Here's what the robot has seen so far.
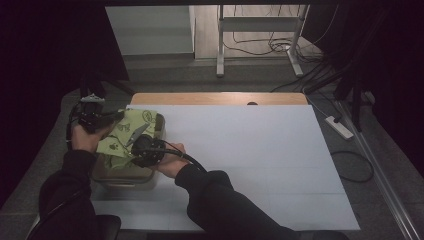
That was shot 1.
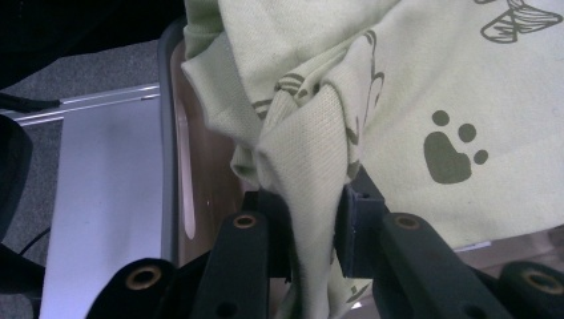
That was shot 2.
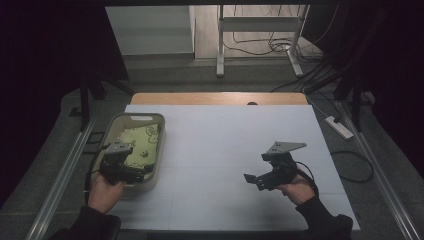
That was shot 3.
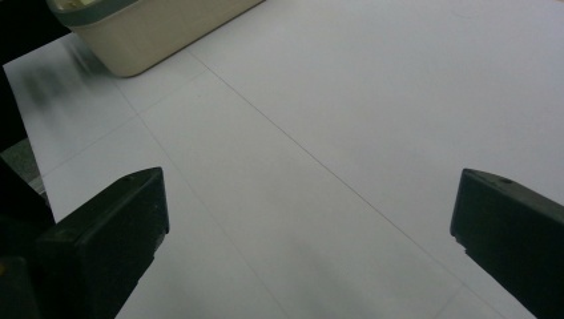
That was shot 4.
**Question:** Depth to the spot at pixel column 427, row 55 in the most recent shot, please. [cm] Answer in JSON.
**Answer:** {"answer_cm": 28.2}

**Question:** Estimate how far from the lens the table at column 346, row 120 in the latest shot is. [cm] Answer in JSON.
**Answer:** {"answer_cm": 25.4}

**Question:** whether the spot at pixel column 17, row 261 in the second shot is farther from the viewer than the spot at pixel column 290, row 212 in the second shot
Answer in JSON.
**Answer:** {"answer": true}

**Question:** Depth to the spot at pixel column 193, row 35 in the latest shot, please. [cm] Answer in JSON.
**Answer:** {"answer_cm": 34.8}

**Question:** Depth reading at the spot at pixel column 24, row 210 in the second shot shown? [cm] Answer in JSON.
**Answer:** {"answer_cm": 90.5}

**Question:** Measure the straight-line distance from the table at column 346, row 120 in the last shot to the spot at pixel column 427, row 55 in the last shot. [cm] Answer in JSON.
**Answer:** {"answer_cm": 11.4}

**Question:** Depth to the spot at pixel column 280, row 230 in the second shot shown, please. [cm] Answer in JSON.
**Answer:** {"answer_cm": 8.0}

